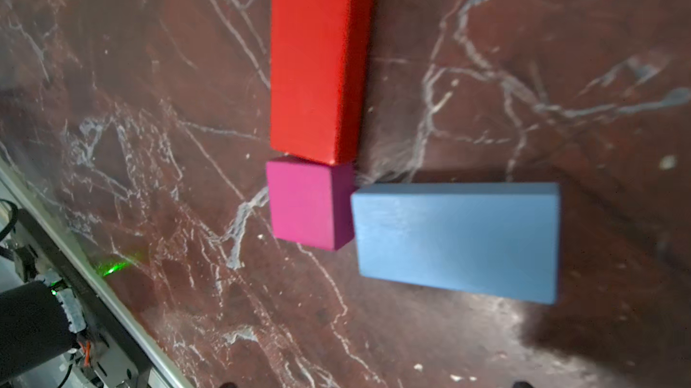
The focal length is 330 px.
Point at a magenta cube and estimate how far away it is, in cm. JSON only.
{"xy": [311, 189], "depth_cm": 11.5}
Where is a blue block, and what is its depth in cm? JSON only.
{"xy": [462, 237], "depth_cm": 9.4}
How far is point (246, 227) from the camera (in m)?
0.161
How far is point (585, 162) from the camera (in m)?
0.088
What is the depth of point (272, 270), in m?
0.160
